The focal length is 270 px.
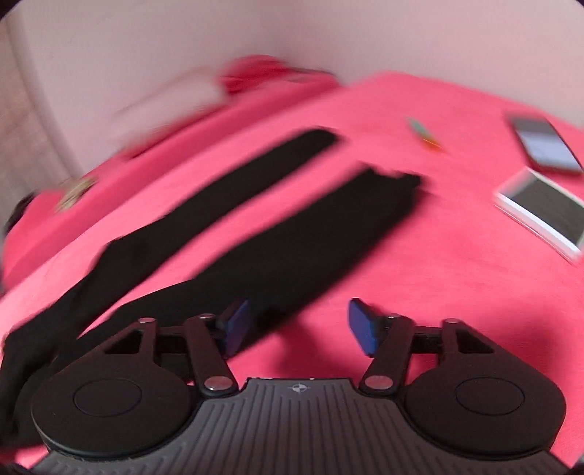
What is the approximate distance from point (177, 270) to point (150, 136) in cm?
90.9

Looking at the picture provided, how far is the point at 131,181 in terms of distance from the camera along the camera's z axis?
33.52 inches

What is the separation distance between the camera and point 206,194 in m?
0.33

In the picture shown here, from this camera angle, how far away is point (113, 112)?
1.23 meters

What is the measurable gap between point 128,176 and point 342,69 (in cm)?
93.5

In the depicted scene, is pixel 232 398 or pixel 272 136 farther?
pixel 272 136

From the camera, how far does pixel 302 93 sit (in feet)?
2.98

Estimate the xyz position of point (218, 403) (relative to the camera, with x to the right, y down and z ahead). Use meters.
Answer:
(-0.017, 0.035, 0.051)

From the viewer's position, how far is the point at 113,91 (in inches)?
45.46

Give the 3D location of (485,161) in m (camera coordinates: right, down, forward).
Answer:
(0.195, -0.085, 0.220)

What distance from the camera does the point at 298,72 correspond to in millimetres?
1144

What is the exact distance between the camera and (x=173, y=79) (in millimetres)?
931

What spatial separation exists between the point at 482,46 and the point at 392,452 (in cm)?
71.0

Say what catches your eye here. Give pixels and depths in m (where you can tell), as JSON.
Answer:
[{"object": "phone", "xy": [544, 144]}, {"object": "pen", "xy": [425, 133], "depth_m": 0.286}, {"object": "white-edged tablet", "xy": [540, 215]}]

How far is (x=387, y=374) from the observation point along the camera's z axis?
61mm

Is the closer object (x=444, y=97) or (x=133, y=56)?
(x=444, y=97)

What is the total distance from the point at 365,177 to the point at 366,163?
1.14 inches

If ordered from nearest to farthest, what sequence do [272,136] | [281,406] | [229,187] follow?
[281,406] < [229,187] < [272,136]
